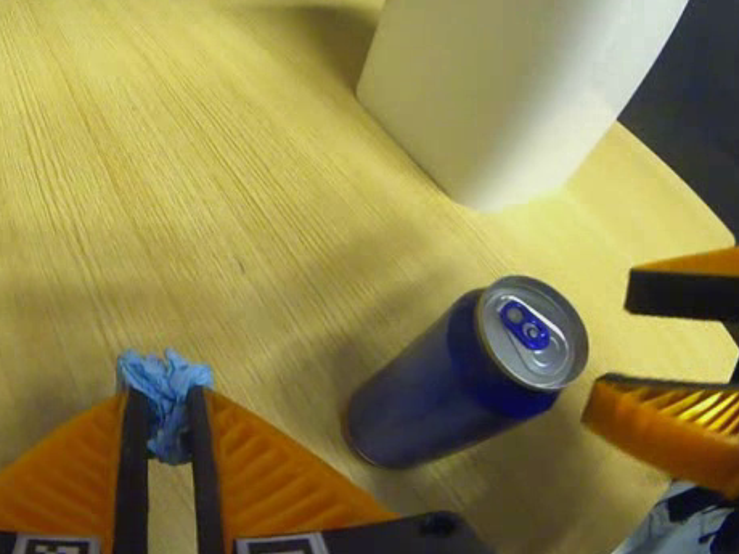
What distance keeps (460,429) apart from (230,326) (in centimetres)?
13.6

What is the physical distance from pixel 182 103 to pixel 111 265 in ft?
0.572

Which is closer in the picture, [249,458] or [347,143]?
[249,458]

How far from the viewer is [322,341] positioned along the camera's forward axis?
284 mm

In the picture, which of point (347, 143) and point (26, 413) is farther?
point (347, 143)

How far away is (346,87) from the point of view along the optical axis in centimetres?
44.8

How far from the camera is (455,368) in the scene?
0.184 meters

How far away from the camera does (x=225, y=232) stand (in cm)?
29.6

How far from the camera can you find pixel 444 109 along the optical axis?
0.367m

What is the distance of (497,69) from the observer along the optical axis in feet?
1.040

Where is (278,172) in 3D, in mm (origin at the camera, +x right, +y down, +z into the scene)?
(-62, -82, 346)

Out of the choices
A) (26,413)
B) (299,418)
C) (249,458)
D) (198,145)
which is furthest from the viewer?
(198,145)

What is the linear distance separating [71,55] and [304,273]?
279mm

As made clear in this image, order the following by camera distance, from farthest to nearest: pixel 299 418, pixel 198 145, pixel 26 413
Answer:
pixel 198 145
pixel 299 418
pixel 26 413

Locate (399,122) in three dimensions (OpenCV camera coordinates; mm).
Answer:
(29, -139, 408)

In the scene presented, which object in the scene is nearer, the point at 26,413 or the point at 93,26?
the point at 26,413

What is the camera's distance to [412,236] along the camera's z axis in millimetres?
363

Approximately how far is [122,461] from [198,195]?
237mm

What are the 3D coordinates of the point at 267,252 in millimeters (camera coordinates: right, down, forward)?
(-61, -16, 302)

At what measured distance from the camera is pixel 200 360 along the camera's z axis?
244 mm

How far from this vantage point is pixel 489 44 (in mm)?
313

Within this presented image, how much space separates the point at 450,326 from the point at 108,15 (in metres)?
0.438

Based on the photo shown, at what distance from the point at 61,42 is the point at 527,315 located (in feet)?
1.364
